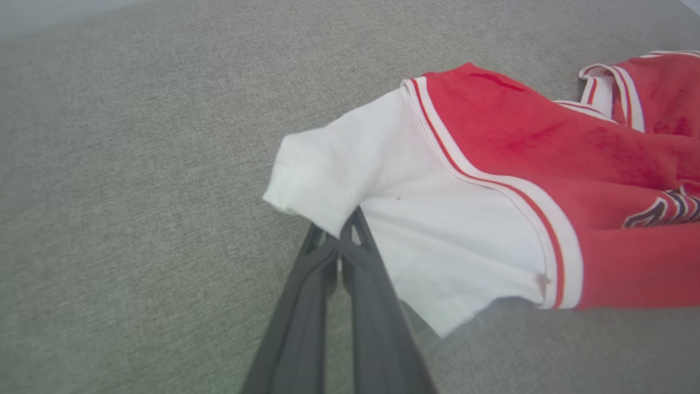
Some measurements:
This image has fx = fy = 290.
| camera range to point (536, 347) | 15.2 cm |
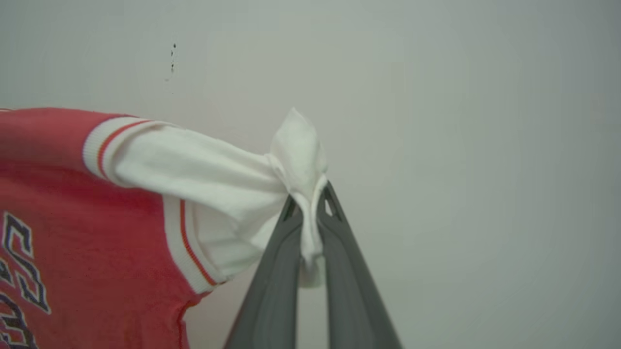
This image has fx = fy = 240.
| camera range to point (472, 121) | 34.1 cm |
